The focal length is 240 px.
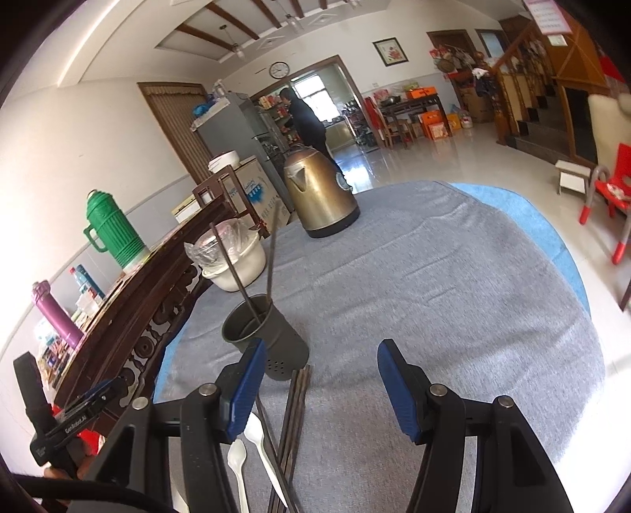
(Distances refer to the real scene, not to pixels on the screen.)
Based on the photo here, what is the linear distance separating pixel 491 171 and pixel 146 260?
100.37 inches

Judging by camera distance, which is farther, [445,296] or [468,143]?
[468,143]

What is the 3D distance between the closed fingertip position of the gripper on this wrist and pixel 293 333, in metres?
0.191

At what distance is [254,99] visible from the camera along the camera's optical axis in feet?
11.423

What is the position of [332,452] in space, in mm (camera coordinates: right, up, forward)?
(14, -183, 210)

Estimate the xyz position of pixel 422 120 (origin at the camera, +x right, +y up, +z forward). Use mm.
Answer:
(1730, 2647, 3158)

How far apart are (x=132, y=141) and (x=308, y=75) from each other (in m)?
3.363

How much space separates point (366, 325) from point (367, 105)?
4503 millimetres

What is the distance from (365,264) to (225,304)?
357 millimetres

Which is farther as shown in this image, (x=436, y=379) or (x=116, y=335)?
(x=116, y=335)

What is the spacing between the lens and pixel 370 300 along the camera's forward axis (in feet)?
1.187

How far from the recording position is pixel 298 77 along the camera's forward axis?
325.4cm

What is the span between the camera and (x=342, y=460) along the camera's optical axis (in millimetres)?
197

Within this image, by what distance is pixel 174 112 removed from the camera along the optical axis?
203.4 cm

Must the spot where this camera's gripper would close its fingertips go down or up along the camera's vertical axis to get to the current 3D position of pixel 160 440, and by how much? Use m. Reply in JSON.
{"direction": "down", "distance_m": 0.019}

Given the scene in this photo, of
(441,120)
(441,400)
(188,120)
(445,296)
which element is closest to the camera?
(441,400)

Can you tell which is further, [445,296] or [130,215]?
[130,215]

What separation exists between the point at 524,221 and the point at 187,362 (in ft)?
2.336

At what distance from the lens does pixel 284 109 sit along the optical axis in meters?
3.670

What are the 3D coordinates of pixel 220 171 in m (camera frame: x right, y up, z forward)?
(-0.697, 0.759, 1.489)

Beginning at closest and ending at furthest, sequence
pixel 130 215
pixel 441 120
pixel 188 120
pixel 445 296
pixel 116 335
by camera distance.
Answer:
pixel 445 296 < pixel 116 335 < pixel 130 215 < pixel 188 120 < pixel 441 120

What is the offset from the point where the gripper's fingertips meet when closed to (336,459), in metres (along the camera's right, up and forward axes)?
(0.017, -0.151, 0.071)

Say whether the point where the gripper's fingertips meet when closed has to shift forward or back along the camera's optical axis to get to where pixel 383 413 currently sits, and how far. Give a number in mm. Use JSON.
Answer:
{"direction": "forward", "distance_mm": 92}

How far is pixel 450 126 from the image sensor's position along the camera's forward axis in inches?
119.94

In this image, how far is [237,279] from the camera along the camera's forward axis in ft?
1.062

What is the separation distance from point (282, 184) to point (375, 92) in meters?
2.638

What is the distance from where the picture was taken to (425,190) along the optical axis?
556mm
